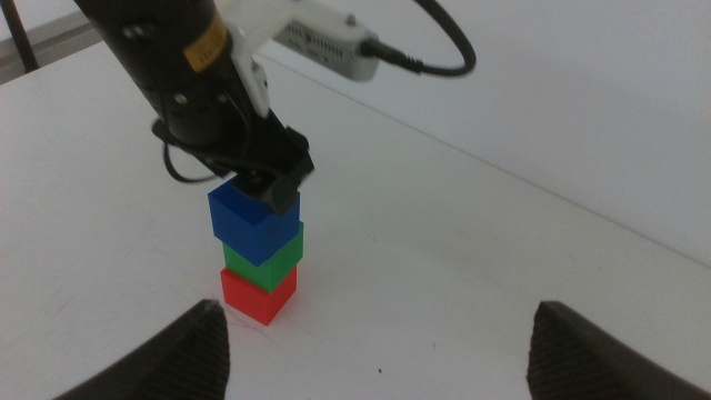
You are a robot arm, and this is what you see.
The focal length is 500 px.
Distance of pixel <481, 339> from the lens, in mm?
508mm
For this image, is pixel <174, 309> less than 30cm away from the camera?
no
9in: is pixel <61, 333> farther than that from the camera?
yes
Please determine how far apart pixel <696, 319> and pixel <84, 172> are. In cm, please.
72.1cm
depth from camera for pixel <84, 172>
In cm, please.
61.2cm
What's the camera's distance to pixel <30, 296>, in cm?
49.7cm
